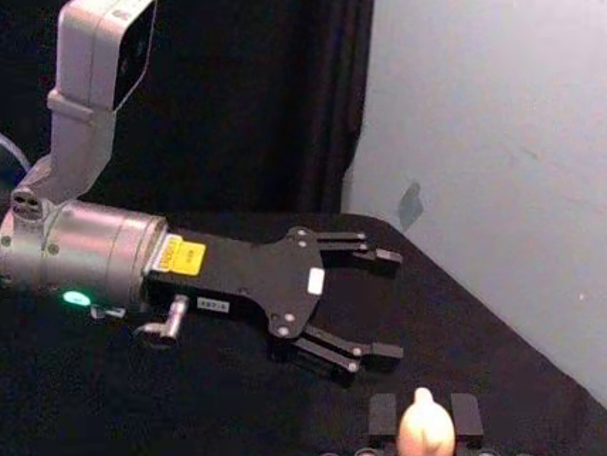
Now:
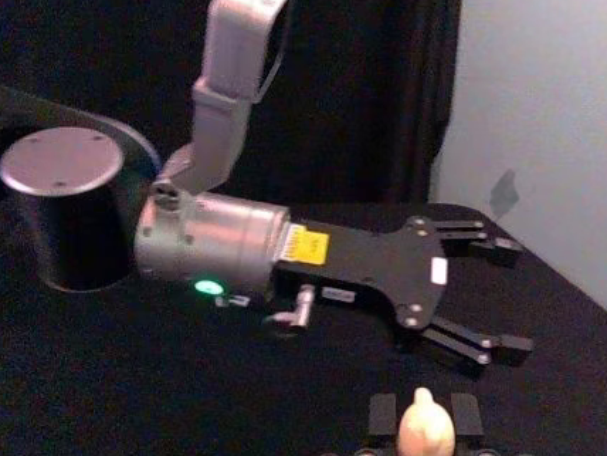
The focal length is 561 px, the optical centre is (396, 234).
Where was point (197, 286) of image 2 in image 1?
[66, 297]
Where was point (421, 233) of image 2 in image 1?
[301, 244]
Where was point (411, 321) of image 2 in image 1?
[284, 331]
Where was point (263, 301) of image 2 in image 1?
[138, 312]
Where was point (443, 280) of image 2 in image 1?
[318, 290]
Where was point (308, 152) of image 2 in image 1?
[216, 159]
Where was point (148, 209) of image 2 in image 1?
[8, 218]
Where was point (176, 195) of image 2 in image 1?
[37, 204]
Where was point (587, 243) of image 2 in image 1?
[484, 254]
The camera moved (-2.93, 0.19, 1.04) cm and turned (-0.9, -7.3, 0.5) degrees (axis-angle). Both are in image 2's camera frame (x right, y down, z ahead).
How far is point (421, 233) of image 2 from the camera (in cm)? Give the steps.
Same point in image 1: (301, 244)
Lens distortion: small
With the camera's turn undone = (301, 244) rotated by (0.9, 7.3, -0.5) degrees = (373, 236)
Disparity in x = 373 - 421 = -48 px
Pixels from centre = 373 - 396 = -23 px
Depth = (focal length × move right - pixels from centre × move ahead) / disparity = (561 × (-2.93) - (-23) × 1.04) / (-48) = (-1643.73 - (-23.92)) / (-48) = -1619.81 / (-48) = 33.7 cm
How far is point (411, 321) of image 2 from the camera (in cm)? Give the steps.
Same point in image 1: (284, 331)
Lens distortion: small
With the camera's turn undone = (284, 331) rotated by (0.9, 7.3, -0.5) degrees = (358, 321)
Disparity in x = 358 - 411 = -53 px
Pixels from centre = 358 - 396 = -38 px
Depth = (focal length × move right - pixels from centre × move ahead) / disparity = (561 × (-2.93) - (-38) × 1.04) / (-53) = (-1643.73 - (-39.52)) / (-53) = -1604.21 / (-53) = 30.3 cm
